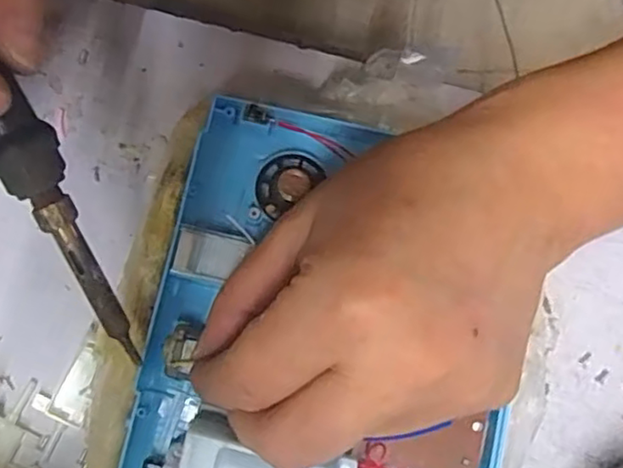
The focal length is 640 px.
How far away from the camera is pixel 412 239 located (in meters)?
0.174

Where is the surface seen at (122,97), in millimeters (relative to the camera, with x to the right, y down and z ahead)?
(-90, -64, 292)

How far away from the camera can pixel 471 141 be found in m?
0.200

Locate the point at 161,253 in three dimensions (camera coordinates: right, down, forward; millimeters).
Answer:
(-59, 8, 241)

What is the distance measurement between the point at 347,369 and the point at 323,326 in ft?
0.043

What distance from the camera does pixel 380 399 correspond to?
17.1 centimetres

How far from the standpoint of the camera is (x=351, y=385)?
17.1 cm

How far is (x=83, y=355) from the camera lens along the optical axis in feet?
0.880

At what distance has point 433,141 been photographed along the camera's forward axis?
0.662ft

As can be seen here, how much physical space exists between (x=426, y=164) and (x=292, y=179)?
6.9 centimetres

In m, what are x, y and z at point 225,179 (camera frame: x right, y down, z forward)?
(-0.037, -0.022, 0.258)

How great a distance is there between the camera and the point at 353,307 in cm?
16.4

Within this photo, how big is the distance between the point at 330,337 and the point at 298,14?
10.22 inches

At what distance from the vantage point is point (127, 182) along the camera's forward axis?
0.937ft

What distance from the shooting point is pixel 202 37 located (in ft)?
0.995

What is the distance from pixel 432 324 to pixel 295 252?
0.051 metres

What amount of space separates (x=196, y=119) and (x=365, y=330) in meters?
0.131
